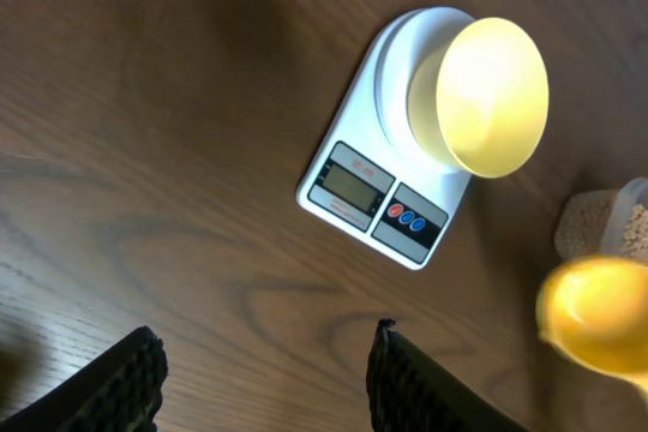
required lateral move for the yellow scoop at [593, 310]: Right.
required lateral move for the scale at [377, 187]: Right.
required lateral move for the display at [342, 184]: Right.
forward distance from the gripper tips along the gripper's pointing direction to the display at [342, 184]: 23.5 cm.
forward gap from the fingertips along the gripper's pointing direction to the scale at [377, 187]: 24.4 cm.
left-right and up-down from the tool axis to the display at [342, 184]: Right by 6.1 cm, then down by 4.8 cm.
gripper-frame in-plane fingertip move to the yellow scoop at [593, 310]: Right by 18.0 cm, then down by 6.9 cm.
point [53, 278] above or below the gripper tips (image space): Above.
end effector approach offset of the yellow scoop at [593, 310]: 9.9 cm.
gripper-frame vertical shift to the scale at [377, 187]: Down by 5.4 cm.
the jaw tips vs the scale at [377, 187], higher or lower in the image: Lower.
